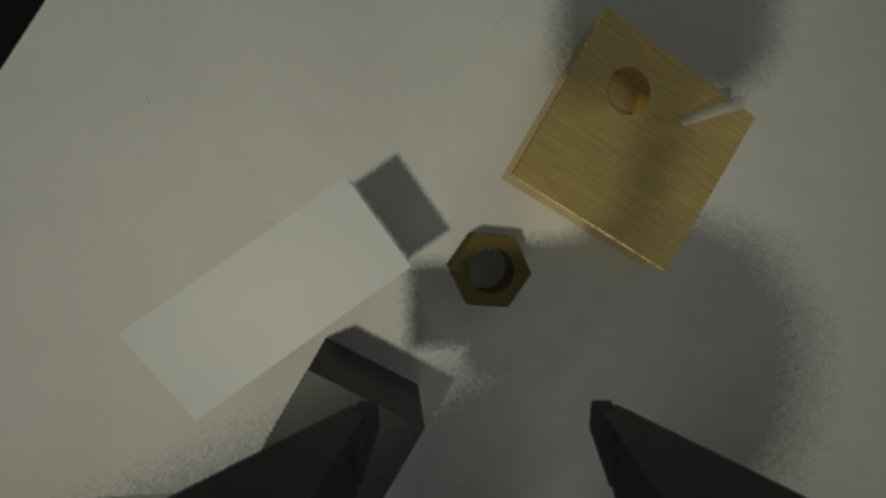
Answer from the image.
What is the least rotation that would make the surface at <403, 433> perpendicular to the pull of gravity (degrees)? ~0 deg
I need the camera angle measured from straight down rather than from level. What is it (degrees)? ~7 deg
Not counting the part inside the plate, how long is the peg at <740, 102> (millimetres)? ~42 mm
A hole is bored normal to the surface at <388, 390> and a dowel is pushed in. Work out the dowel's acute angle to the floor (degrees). ~0 deg
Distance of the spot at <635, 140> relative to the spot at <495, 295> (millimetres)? ~113 mm
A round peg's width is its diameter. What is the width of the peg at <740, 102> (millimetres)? ~6 mm
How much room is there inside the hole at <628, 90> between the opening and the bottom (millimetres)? ~13 mm
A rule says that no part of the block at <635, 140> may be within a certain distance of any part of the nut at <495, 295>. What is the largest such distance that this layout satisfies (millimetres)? ~26 mm
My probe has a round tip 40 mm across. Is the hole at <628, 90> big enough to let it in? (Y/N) N
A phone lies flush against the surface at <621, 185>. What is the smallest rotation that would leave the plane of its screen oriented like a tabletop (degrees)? ~0 deg
